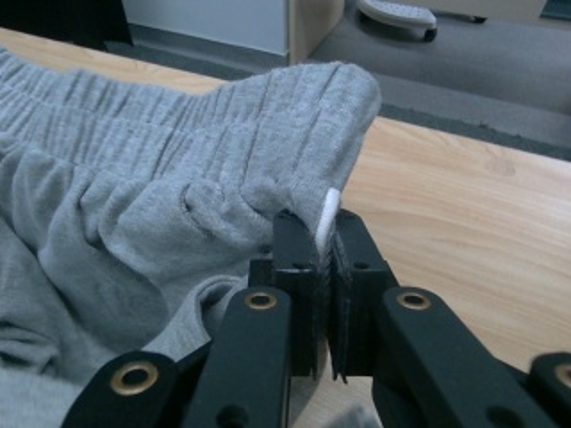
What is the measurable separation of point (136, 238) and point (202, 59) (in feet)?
5.53

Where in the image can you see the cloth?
(172, 179)

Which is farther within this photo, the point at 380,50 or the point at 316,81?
the point at 380,50

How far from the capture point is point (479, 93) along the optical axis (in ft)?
4.81

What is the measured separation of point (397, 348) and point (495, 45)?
2.02 meters

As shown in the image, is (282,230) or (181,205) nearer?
(282,230)

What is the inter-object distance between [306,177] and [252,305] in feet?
0.18

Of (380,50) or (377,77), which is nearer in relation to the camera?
(377,77)

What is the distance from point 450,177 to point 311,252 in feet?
0.92

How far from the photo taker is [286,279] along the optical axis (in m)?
0.08

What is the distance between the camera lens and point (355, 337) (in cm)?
7.9

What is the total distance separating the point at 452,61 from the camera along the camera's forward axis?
162.1cm

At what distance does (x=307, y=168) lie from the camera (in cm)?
11.9

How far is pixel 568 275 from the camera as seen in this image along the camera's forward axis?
266 millimetres

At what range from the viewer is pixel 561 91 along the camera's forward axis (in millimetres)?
1466

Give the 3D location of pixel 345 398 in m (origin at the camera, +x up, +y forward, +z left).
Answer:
(-0.103, 0.216, -0.033)

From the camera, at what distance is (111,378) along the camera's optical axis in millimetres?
55

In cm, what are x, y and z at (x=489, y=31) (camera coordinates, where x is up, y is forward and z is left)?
(84.6, 179.4, -94.4)
